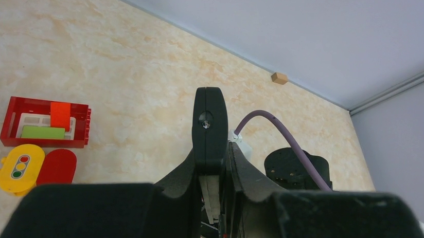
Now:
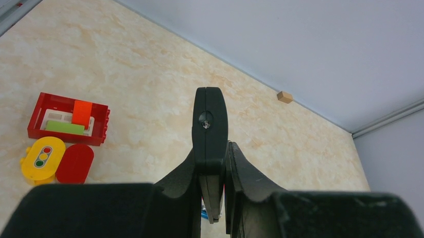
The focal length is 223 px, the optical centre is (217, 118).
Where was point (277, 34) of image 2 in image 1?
[268, 12]
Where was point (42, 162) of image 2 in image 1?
[20, 173]
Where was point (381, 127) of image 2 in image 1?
[378, 103]
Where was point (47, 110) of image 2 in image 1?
[22, 114]
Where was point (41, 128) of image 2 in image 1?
[17, 135]
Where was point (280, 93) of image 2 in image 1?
[274, 74]
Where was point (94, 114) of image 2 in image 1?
[75, 115]
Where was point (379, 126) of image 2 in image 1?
[377, 102]
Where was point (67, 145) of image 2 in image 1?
[46, 152]
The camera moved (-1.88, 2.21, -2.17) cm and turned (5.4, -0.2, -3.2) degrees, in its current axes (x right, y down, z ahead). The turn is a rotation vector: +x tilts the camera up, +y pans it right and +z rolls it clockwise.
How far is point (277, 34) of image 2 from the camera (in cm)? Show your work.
Same point in image 1: (268, 12)
Lens distortion: small
Corrected for the turn = (268, 12) rotated by (-5.4, 0.2, 3.2) degrees = (272, 40)
Shift in y = 40 - 34 = 6 px, too small to triangulate
Depth by eye ≈ 64.3 cm
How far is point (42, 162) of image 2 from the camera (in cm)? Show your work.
Same point in image 1: (20, 173)
Lens distortion: small
Corrected for the turn = (20, 173) rotated by (-5.4, 0.2, 3.2) degrees = (13, 184)
Shift in x = 13 - 42 = -29 px
Pixels from centre = 13 - 217 = -204 px
Depth = (focal length × move right - pixels from centre × move ahead) / shift = (223 × (-1.88) - (-204) × (-2.17)) / (-29) = (-419.24 - 442.68) / (-29) = -861.92 / (-29) = 29.7 cm
